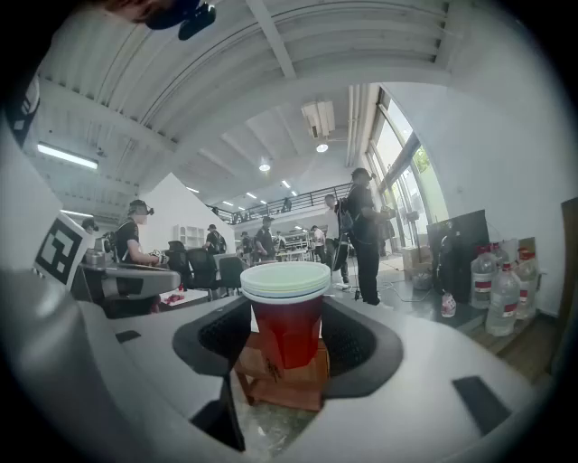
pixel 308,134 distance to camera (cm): 527
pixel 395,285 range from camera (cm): 183
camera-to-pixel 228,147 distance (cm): 542
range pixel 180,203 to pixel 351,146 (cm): 676
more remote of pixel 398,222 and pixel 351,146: pixel 351,146
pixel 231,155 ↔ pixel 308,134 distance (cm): 377
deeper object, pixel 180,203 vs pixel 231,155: pixel 231,155
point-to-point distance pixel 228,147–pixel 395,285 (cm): 748
